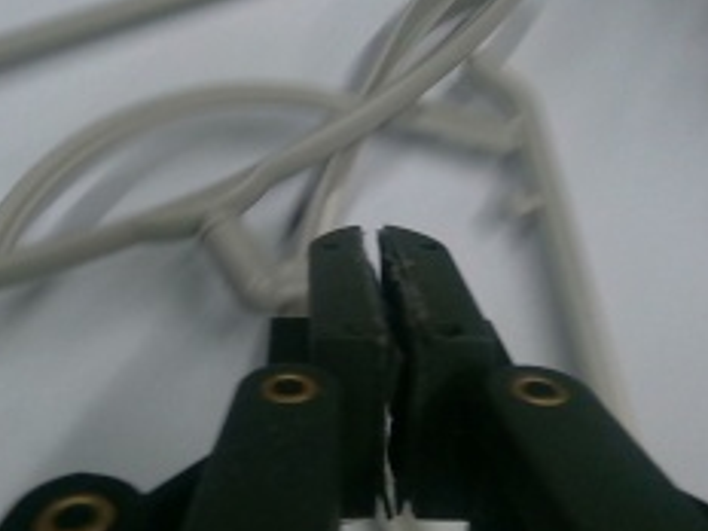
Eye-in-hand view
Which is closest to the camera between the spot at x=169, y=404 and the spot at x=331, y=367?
The spot at x=331, y=367.
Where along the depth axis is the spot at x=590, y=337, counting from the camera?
Around 20.5 cm.
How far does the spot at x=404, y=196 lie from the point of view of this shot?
Around 22.1 cm.
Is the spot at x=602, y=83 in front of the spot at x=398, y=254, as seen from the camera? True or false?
False.
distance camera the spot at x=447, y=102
Around 24.1 cm.
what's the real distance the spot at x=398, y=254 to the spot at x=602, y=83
Around 19.0 cm.
